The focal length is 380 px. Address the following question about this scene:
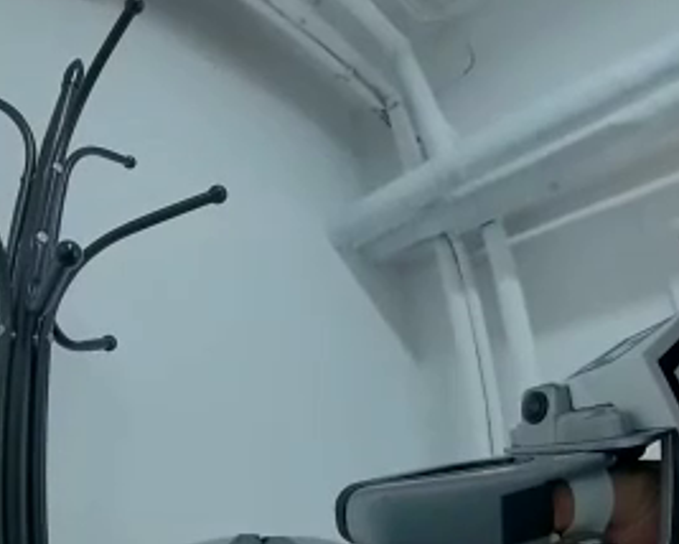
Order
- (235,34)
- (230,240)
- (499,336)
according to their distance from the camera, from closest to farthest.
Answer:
(230,240)
(499,336)
(235,34)

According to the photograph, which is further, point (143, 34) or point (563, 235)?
point (563, 235)

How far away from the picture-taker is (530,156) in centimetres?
126.1

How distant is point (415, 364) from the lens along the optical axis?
1666 mm

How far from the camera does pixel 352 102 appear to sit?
85.34 inches

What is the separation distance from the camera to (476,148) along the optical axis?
1.212 meters

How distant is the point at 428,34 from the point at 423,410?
6.058 feet

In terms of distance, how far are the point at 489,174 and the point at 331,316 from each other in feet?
2.396

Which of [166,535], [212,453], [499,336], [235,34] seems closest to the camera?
[166,535]

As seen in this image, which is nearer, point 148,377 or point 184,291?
point 148,377

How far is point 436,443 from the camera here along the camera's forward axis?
151.4 centimetres

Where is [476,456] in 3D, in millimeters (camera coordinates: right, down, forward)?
(488, 603, 1210)

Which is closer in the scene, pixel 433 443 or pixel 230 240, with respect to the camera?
pixel 230 240

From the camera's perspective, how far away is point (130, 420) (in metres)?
0.671

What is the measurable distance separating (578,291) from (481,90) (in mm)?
937

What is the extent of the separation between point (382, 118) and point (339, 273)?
867mm

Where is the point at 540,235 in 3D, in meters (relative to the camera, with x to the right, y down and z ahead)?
(0.794, -0.162, 1.519)

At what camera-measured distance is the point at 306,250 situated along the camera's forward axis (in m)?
1.364

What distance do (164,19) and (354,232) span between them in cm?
112.0

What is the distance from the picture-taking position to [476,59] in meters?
1.747

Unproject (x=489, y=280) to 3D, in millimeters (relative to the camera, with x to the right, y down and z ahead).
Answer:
(557, 23, 1442)

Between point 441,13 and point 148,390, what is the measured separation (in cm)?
213.8

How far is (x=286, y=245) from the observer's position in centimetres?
129.2
